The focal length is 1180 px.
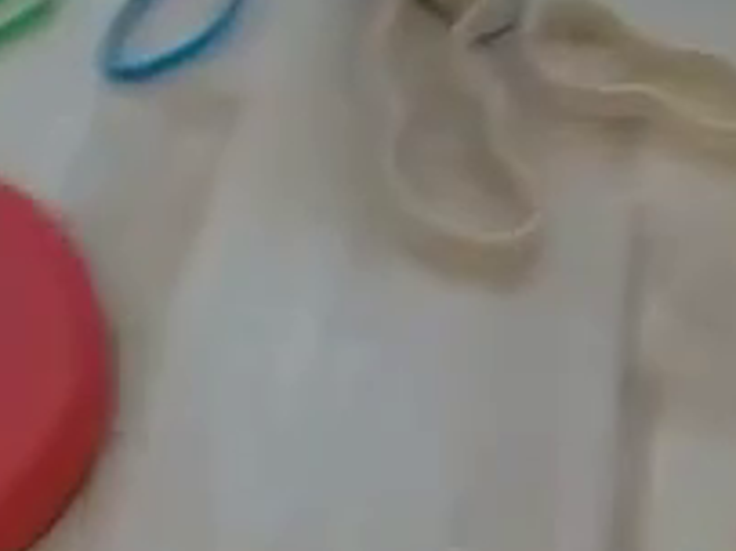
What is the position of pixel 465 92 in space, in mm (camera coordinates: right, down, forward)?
(37, -65, 430)

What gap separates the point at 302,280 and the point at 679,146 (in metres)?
0.146

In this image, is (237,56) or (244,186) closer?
(244,186)

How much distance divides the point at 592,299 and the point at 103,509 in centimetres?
16.1

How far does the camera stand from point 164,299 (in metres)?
0.373

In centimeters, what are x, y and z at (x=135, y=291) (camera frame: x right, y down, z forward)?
(-6.8, 0.6, 37.4)

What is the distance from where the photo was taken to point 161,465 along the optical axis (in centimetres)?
33.7

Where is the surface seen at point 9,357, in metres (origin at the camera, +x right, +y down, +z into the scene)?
(-0.093, 0.023, 0.331)

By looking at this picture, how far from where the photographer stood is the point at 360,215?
39.4 cm

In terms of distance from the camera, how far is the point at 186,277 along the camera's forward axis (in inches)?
14.88

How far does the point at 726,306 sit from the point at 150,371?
7.13 inches

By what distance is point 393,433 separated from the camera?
34.4 cm

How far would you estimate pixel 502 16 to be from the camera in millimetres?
455

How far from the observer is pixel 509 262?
1.257 feet

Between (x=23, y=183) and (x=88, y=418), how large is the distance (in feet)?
0.330

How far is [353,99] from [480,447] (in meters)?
0.145

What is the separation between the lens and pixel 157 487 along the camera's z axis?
33.3 cm

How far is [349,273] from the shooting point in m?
0.380
